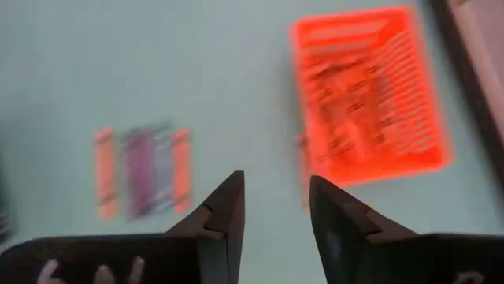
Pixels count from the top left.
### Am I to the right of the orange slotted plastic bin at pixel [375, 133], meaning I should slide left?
no

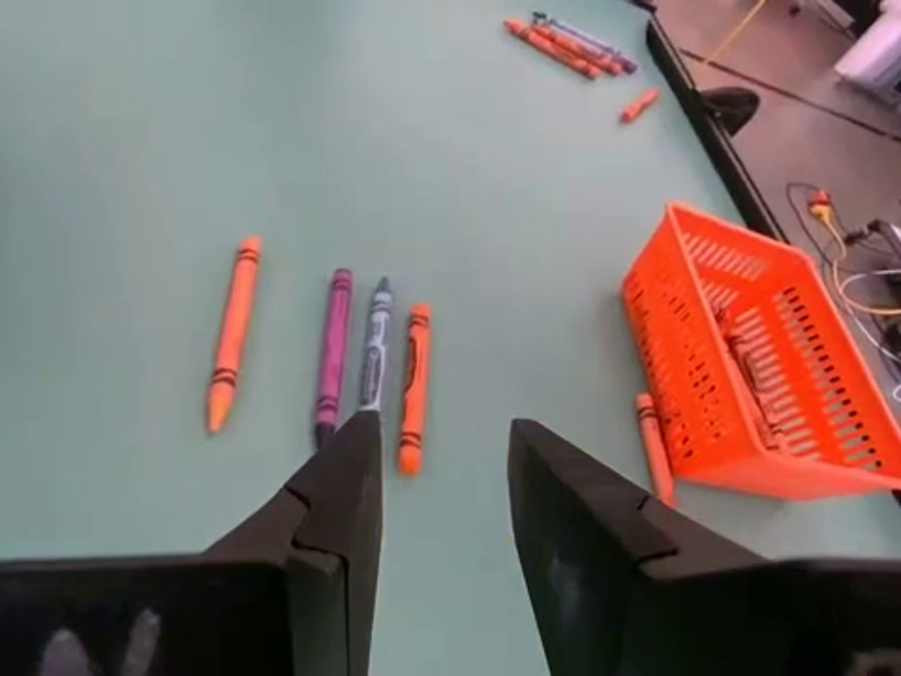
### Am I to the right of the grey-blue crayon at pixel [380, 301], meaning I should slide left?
yes

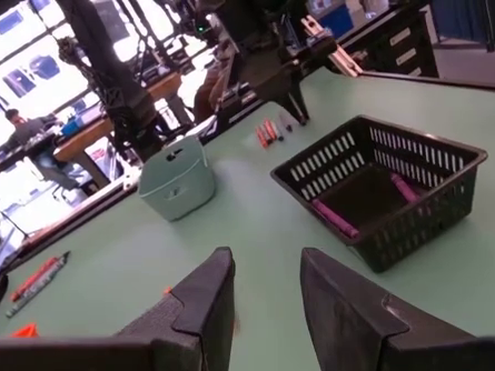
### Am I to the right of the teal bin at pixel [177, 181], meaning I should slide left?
yes

